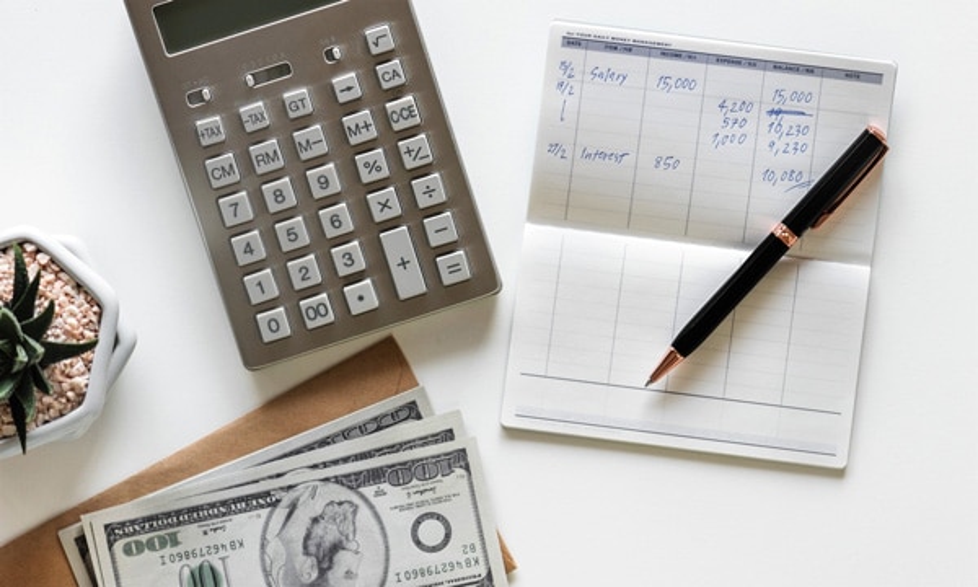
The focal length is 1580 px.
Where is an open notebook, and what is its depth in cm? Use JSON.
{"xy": [682, 232], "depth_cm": 63.5}
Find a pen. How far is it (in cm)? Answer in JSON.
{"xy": [776, 243], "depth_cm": 62.3}
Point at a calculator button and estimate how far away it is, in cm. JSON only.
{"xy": [403, 263], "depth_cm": 61.4}
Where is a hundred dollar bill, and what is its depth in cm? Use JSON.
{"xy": [331, 457], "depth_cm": 62.9}
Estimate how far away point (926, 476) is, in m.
0.64
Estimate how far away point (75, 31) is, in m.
0.62
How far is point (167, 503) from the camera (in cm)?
62.5
